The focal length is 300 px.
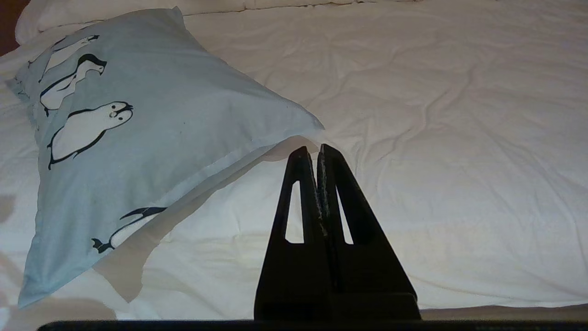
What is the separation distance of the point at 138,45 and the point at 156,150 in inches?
7.99

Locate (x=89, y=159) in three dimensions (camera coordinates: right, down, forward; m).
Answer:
(-0.235, -0.009, 0.336)

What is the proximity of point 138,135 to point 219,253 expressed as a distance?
0.658 ft

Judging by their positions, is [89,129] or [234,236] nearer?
[89,129]

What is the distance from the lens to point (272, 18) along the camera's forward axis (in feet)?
3.330

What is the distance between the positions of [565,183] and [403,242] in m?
0.272

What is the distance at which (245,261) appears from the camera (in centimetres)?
44.0

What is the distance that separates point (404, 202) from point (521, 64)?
1.853ft

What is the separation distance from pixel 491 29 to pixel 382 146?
0.680m

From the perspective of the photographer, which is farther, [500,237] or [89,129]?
[500,237]

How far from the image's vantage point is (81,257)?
1.080 feet

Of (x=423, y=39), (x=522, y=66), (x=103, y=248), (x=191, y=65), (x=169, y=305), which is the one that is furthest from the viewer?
(x=423, y=39)

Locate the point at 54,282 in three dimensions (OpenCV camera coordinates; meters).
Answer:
(-0.260, 0.125, 0.317)

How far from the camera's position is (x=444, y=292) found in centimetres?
49.6

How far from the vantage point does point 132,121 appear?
0.357 meters

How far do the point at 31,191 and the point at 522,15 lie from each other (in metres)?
1.347

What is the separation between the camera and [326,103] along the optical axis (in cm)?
61.5

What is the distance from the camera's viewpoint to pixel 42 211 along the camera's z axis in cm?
33.1

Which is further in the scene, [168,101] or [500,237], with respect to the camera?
[500,237]

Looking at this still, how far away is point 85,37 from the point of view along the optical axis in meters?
0.494

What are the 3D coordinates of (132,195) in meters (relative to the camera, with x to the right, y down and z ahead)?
(-0.188, 0.033, 0.342)

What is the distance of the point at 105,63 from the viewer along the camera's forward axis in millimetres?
416

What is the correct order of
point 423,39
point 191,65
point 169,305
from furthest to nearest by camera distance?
point 423,39 → point 169,305 → point 191,65
